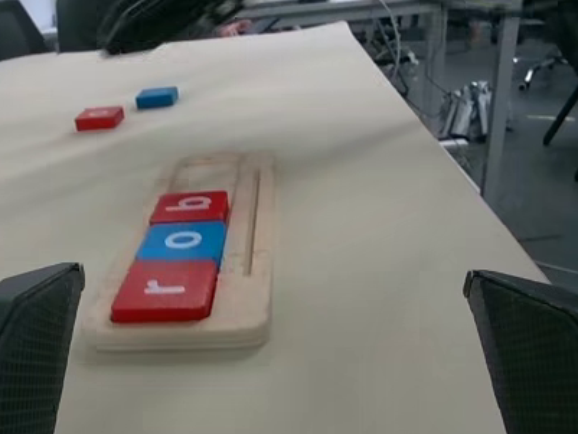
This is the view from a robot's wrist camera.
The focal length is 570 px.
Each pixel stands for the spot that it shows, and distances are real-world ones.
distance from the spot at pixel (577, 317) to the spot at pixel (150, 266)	14.7 centimetres
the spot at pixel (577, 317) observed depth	7.5 centimetres
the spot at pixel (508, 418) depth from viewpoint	9.0 centimetres
